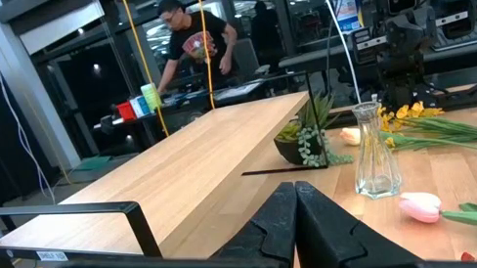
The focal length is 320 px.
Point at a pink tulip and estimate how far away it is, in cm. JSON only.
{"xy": [419, 204], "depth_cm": 36.0}
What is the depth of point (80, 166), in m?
4.127
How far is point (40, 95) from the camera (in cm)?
386.8
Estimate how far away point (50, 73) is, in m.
3.894
